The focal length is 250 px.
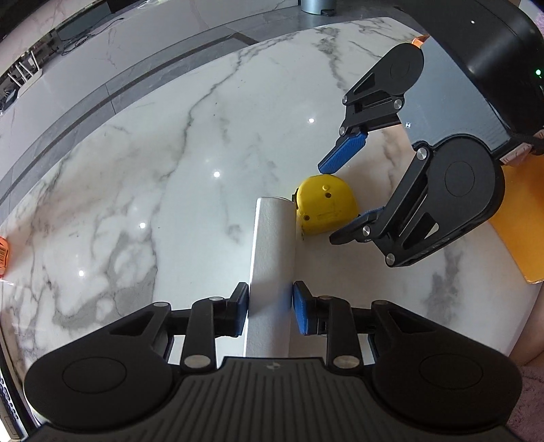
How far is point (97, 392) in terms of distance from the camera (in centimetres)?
3.9

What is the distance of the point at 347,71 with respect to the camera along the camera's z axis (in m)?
0.344

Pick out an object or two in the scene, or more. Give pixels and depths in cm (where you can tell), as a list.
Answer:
- orange box (520,217)
- long white box (272,258): 14.3 cm

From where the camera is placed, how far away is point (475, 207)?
0.090m

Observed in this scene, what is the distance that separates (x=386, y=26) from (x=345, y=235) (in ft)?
1.990

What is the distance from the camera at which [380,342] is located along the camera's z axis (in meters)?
0.075

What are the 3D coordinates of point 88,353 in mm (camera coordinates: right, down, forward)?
(-53, 36, 51)

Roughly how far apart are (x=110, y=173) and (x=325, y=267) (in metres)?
0.292

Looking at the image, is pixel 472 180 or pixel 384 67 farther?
pixel 384 67

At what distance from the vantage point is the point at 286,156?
0.278 metres

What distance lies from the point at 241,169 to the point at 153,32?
1.426 metres

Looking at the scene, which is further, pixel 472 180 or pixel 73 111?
pixel 73 111

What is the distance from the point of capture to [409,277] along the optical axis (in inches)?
8.72

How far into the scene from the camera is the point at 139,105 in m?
0.333

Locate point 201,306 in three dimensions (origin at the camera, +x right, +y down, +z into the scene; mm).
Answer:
(-28, 31, 94)

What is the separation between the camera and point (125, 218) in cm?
25.7

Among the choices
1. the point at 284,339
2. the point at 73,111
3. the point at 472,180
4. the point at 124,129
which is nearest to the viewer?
the point at 472,180

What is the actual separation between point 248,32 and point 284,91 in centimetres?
125.0
